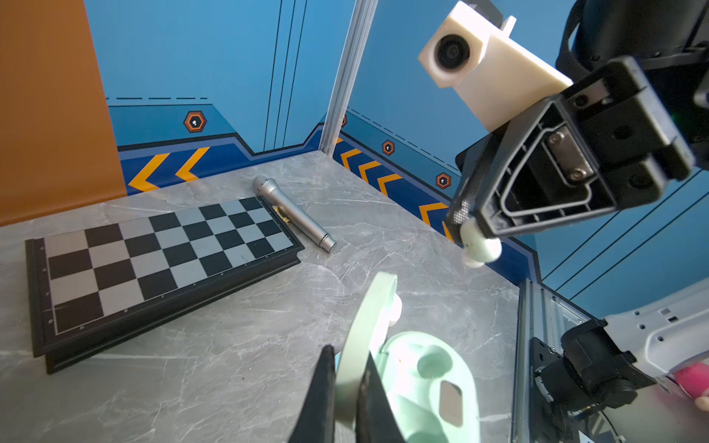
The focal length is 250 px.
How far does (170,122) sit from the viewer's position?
0.48 m

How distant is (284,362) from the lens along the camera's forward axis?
1.100ft

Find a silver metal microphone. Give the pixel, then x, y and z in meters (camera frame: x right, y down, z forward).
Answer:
(292, 212), at (-0.113, -0.008, 0.527)

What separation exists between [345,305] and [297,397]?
151mm

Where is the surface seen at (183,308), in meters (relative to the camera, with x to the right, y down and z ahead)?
(-0.219, 0.117, 0.337)

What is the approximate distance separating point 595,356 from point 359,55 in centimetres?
81.3

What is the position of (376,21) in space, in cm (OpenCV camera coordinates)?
(8.7, -51.3, 69.9)

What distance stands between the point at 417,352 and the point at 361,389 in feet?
0.15

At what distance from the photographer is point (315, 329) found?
0.38 metres

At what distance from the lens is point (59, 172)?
1.266ft

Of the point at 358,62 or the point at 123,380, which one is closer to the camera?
the point at 123,380

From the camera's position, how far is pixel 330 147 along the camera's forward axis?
0.90m

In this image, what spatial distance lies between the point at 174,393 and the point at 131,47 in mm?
458

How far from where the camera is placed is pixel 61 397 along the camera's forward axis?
247 millimetres

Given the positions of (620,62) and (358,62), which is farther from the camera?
(358,62)

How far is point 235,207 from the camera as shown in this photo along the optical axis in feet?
1.54

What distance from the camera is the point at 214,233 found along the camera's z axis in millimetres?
409
